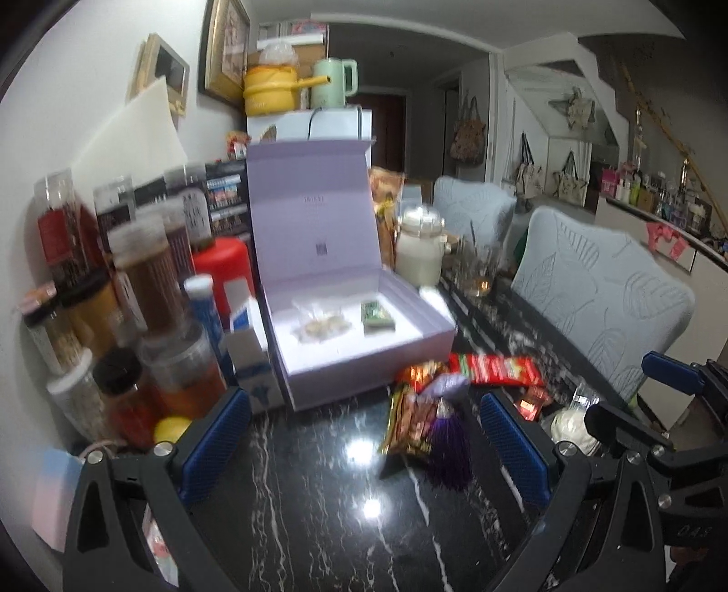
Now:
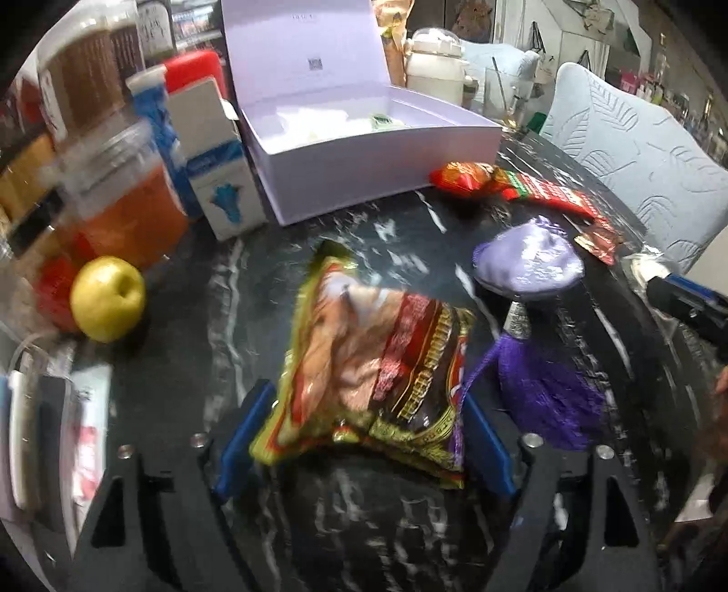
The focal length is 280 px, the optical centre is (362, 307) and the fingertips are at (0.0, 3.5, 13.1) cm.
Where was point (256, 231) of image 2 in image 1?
[278, 410]
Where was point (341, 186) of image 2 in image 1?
[335, 386]
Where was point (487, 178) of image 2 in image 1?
[430, 379]
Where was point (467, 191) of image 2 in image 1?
[413, 393]
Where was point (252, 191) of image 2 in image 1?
[276, 388]
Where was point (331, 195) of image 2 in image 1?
[327, 392]
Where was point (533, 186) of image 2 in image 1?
[478, 368]
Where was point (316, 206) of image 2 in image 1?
[318, 399]
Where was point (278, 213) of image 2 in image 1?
[293, 403]
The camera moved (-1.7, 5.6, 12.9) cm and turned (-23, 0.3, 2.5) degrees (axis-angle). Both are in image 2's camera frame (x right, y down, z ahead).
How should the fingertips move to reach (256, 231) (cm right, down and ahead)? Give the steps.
Same point in image 1: (278, 410)
Lens distortion: too large to triangulate
Estimated depth ~ 19.5 cm
Right of the camera ~ -8.0 cm
Down from the camera ~ -5.8 cm
Offset = (right, down, depth) - fingertips = (-8.0, -5.8, 19.5) - (0.0, 3.5, 13.1) = (-8.0, -9.3, 6.4) cm
Would the fingertips close on that exact spot? no
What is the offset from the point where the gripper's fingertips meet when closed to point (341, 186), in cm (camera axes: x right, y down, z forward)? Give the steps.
Same point in image 1: (335, 386)
Lens distortion: too large to triangulate
Estimated depth ~ 19.4 cm
Right of the camera ~ -1.6 cm
Down from the camera ~ -9.0 cm
Offset = (right, down, depth) - fingertips = (-1.6, -9.0, 19.4) - (0.0, 3.5, 13.1) = (-1.6, -12.5, 6.3) cm
Would the fingertips close on that exact spot? no
